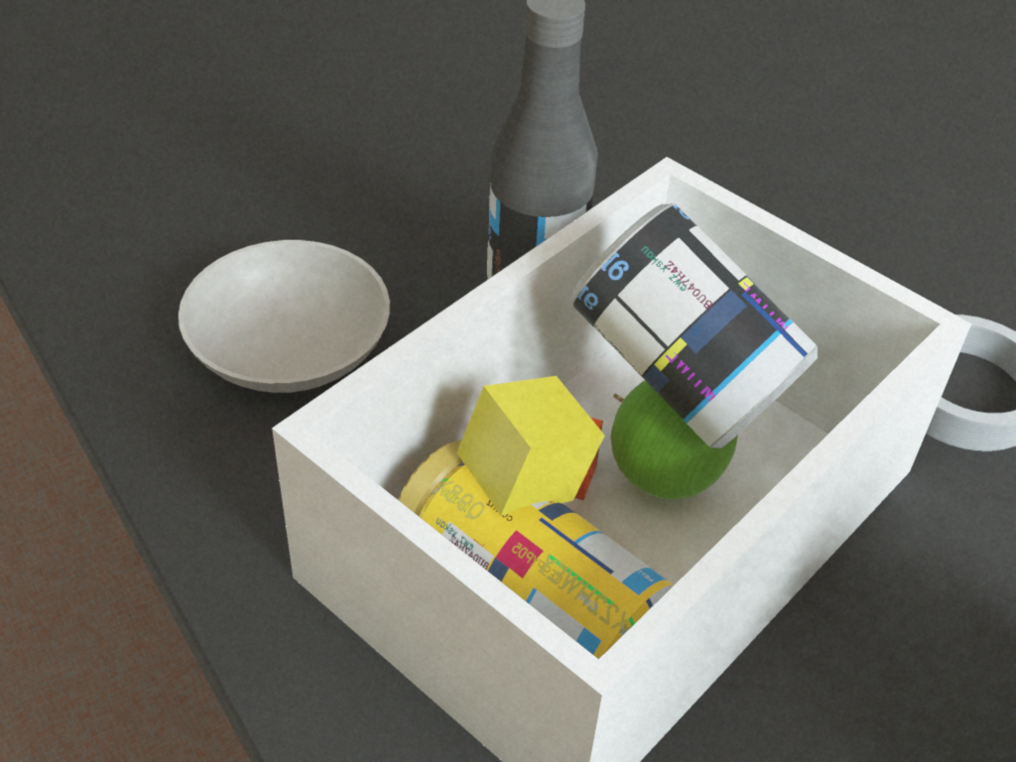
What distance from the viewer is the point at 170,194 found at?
89.9 centimetres

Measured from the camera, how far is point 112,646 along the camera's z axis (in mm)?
1588

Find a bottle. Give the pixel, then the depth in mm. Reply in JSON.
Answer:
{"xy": [542, 140], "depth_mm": 690}

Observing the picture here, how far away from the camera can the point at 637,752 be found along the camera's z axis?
60.2cm

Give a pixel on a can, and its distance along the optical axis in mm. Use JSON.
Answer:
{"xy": [693, 323], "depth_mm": 619}

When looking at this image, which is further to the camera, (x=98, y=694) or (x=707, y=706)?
(x=98, y=694)

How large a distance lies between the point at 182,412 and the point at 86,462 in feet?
3.63

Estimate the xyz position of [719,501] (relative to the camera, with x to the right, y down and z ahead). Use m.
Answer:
(0.120, 0.068, 0.725)

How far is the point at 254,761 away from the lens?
62.4 cm

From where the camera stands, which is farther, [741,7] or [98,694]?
[98,694]

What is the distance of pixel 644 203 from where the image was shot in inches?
29.00

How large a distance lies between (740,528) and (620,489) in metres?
0.17

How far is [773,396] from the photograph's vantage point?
2.015ft

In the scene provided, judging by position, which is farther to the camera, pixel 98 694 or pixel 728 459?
pixel 98 694

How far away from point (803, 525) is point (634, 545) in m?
0.12

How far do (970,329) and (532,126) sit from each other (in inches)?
12.64

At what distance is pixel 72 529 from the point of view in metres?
1.71

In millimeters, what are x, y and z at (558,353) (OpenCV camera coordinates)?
(30, -16, 754)

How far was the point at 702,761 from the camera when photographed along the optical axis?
61.7 cm
